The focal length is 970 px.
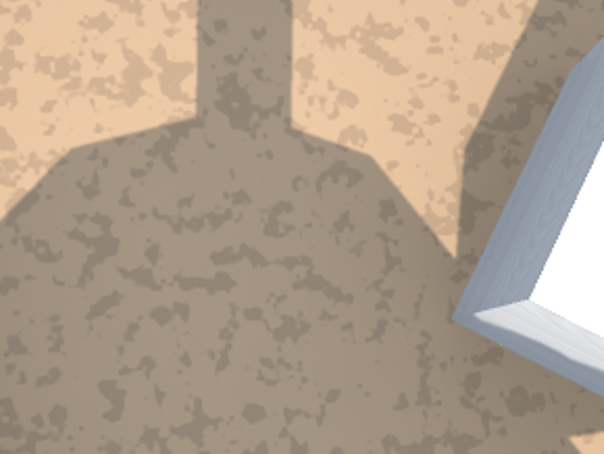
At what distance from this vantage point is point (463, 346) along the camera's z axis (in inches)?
6.88

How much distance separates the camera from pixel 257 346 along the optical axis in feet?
0.569

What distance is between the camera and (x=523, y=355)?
0.568ft

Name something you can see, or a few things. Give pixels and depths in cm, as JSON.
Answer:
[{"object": "tray", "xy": [282, 213], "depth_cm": 17.7}]

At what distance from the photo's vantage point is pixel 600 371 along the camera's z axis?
14.9 cm

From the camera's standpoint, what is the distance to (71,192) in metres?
0.176
